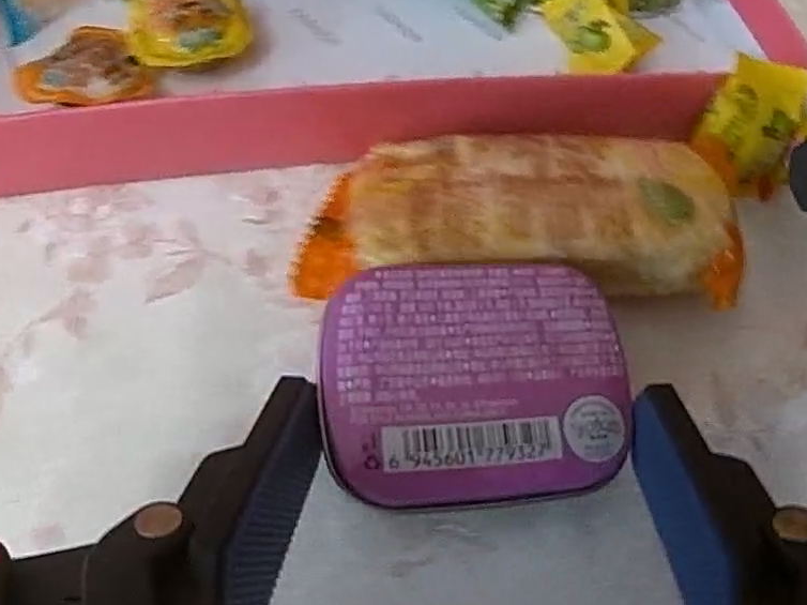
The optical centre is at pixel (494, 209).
Output the position of the purple pack relative to the camera: x, y, z in millimetres, axes x right, y down, z forward.
(-1, 28, 114)

